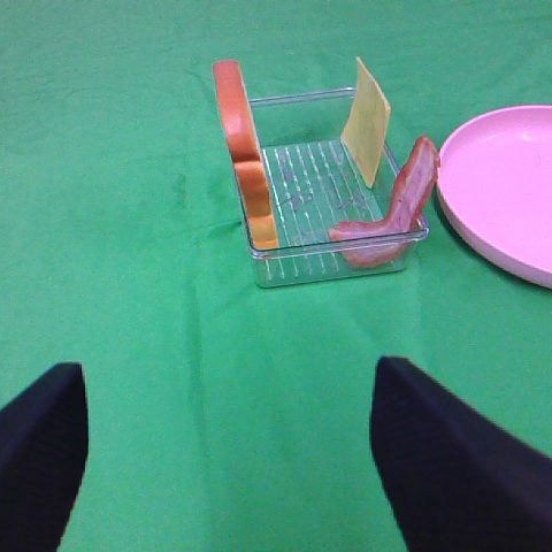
From the fingertips, the distance to the green cloth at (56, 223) comes to 41 cm.
